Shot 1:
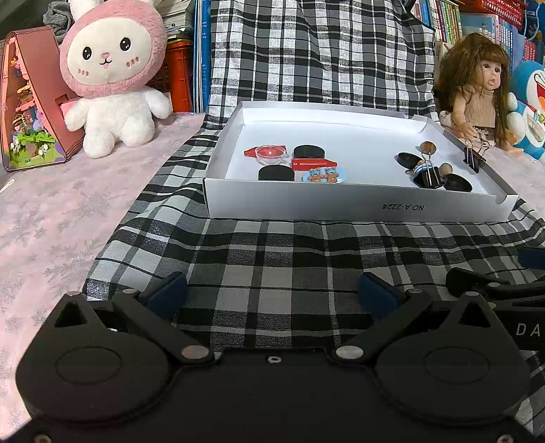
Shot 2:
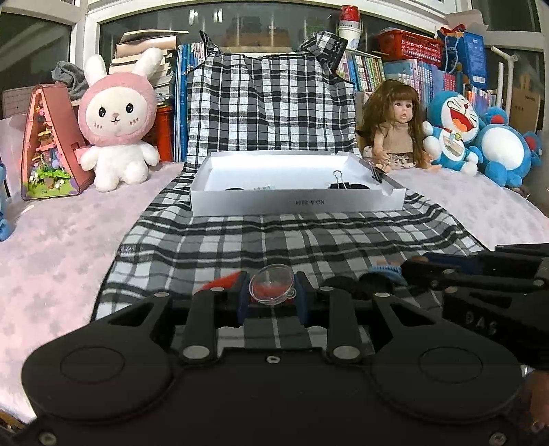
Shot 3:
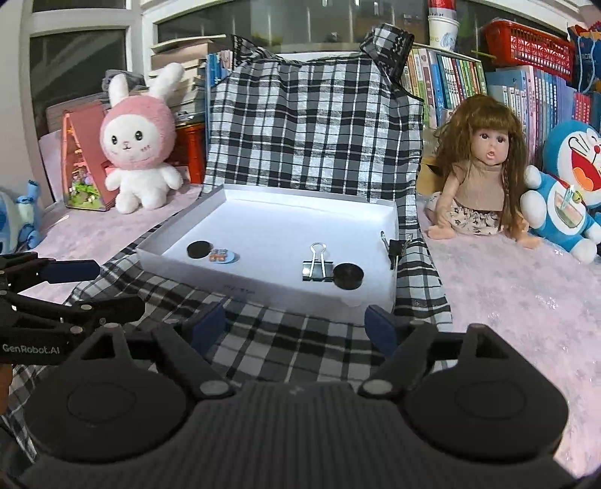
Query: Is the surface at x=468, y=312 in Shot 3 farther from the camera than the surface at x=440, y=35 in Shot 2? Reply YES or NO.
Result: NO
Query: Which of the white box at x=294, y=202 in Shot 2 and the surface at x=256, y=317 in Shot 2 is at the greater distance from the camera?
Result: white box at x=294, y=202 in Shot 2
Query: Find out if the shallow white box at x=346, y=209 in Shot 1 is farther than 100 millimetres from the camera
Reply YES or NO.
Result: YES
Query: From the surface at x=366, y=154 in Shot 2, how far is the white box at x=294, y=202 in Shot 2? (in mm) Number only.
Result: 354
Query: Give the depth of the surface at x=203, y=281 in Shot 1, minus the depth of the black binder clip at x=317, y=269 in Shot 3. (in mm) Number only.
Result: -156
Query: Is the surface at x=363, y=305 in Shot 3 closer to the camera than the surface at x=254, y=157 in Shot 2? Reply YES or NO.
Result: YES
